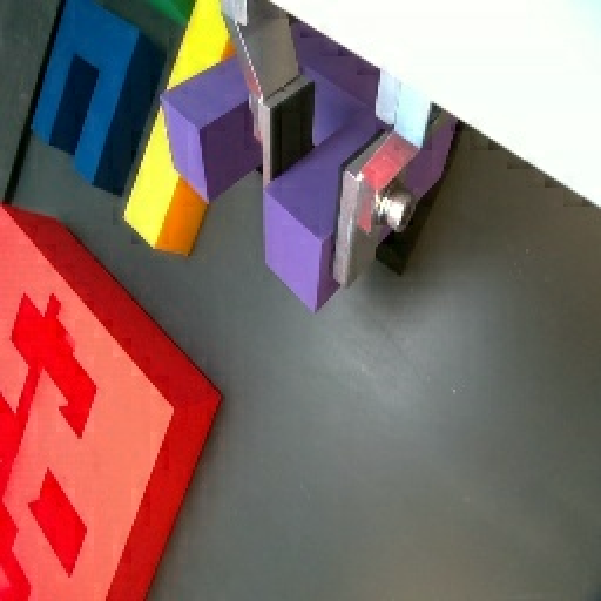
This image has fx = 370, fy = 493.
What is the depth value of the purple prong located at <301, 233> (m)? 0.139
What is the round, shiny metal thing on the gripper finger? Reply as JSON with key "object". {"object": "screw"}
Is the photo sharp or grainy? Somewhat grainy, with blocky artifacts
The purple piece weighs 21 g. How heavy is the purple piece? 21 g
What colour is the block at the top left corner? Dark blue
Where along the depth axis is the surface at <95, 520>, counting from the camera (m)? 0.251
